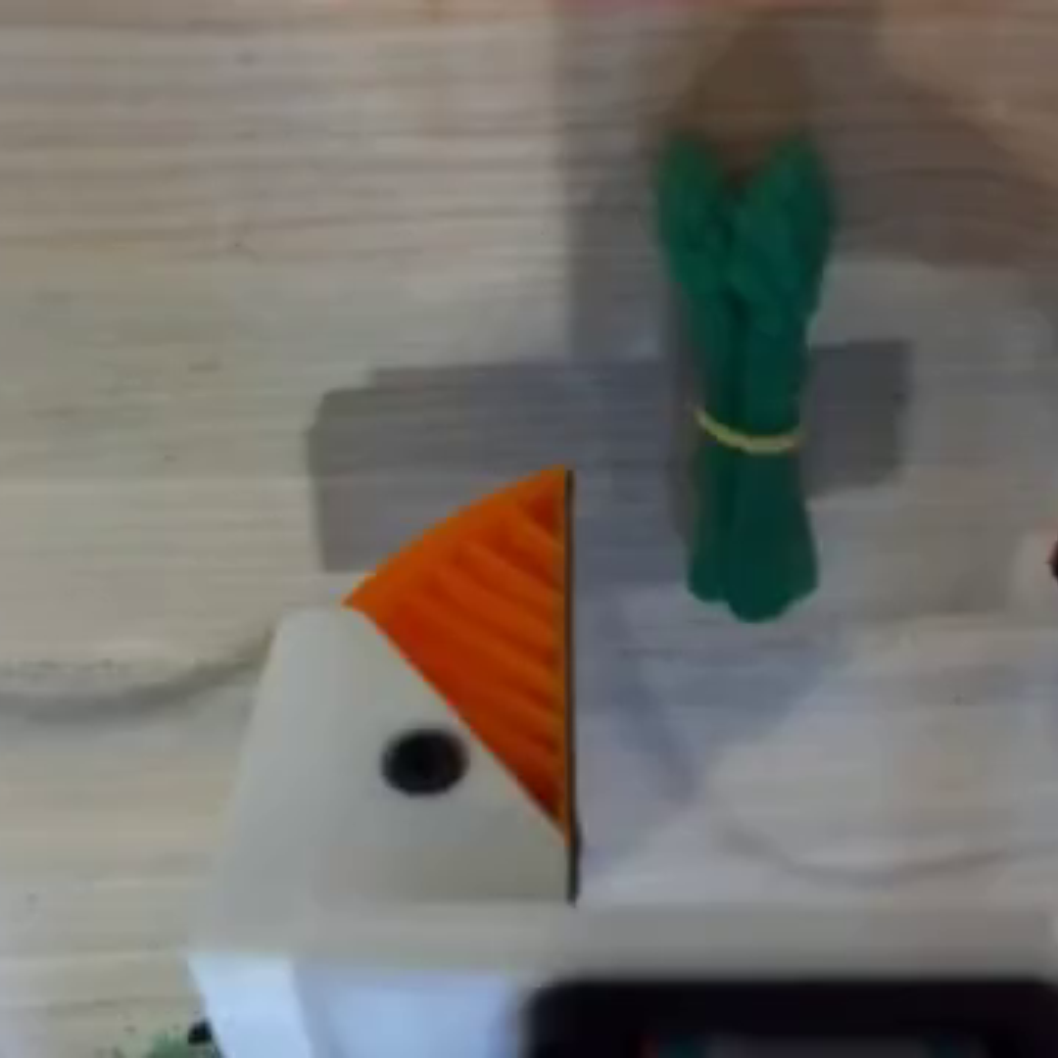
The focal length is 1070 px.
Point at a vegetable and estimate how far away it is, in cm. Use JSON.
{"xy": [745, 398], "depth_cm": 21.4}
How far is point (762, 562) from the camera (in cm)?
22.8
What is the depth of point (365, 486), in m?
0.231
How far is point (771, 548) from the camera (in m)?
0.227
